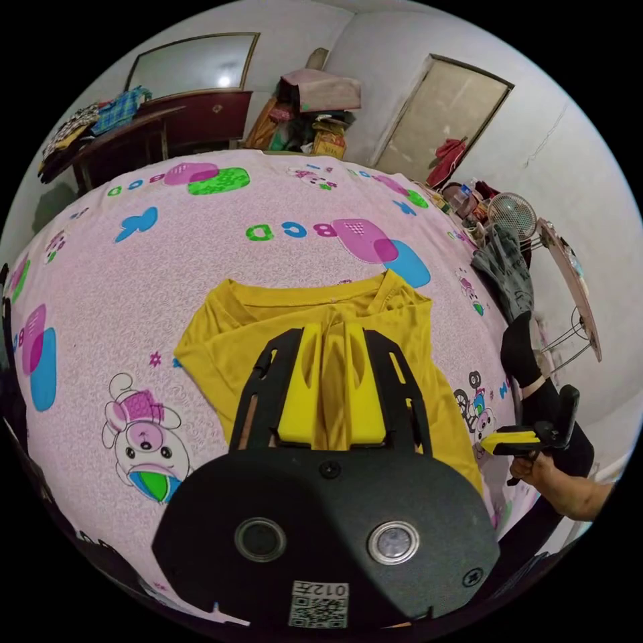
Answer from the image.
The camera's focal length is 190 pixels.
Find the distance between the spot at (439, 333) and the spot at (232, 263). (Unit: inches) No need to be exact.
About 13 in.
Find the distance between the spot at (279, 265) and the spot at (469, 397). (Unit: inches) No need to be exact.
About 15 in.
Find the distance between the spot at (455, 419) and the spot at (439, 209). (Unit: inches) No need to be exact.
About 34 in.
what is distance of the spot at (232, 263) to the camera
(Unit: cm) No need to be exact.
Looks like 22 cm.
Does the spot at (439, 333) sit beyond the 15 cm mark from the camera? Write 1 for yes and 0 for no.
1
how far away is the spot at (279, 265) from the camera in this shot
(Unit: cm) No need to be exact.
24 cm or so.
